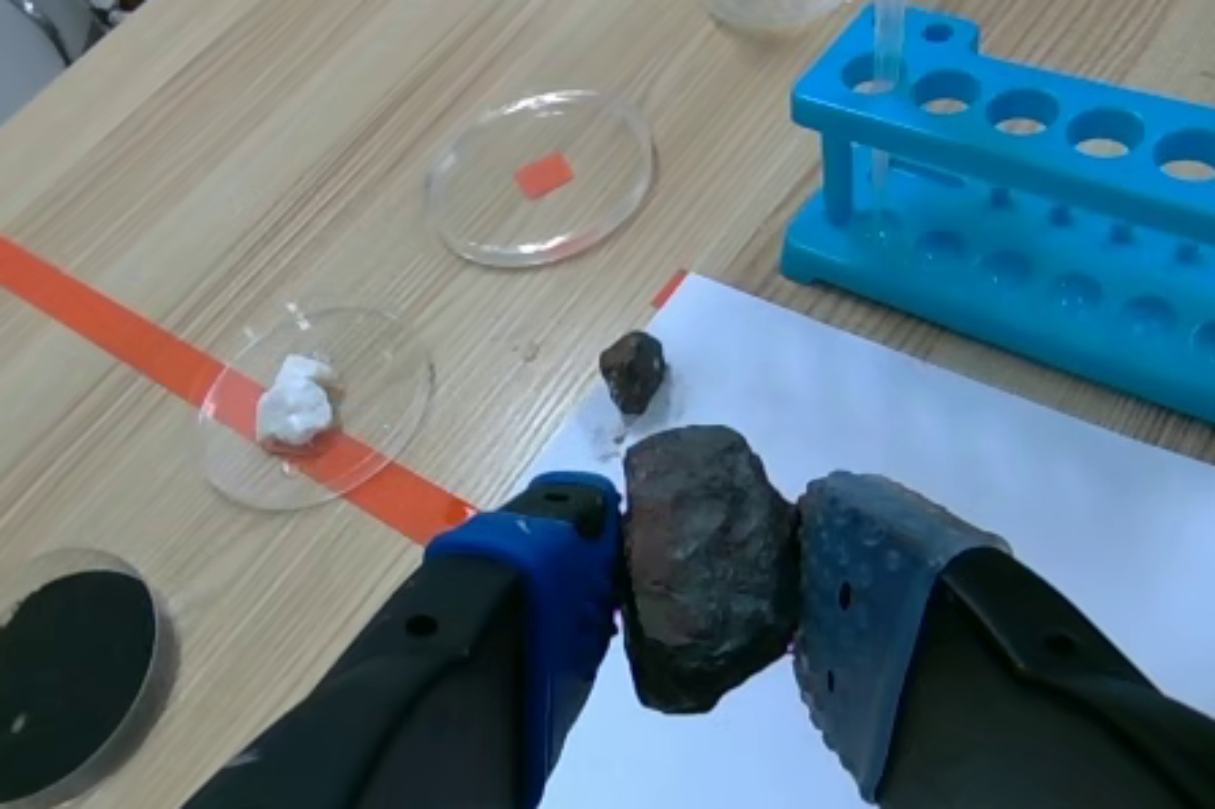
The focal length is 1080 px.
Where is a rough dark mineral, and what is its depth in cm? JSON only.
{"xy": [715, 562], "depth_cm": 13.3}
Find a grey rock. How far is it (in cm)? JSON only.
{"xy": [636, 369], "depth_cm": 34.1}
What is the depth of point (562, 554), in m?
0.12
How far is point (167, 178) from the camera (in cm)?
48.6
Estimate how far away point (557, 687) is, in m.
0.12
